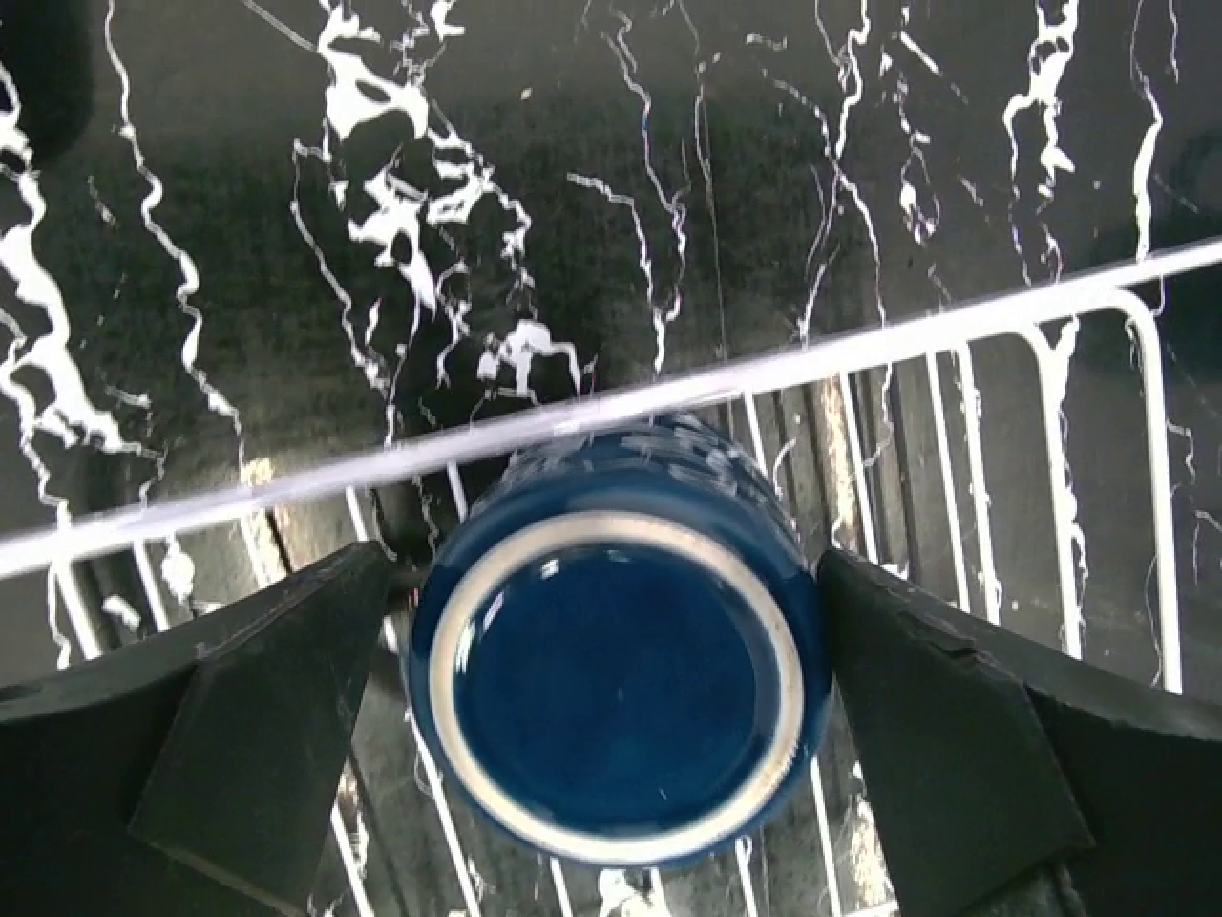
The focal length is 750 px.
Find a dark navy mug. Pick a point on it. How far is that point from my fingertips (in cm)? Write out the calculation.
Where the fingertips would meet: pixel (604, 562), depth ≈ 14.9 cm
Dark navy mug: pixel (617, 663), depth ≈ 13.8 cm
Ahead = object depth - fingertip depth = 13.8 - 14.9 = -1.1 cm
Right of the fingertips ≈ 0.3 cm
Down from the fingertips ≈ 1.8 cm
Straight-line distance = √(ahead² + right² + down²) = √((-1.1)² + 0.3² + 1.8²) = 2.1 cm
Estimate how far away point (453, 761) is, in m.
0.144
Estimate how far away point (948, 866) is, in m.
0.094
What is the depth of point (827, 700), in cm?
14.1
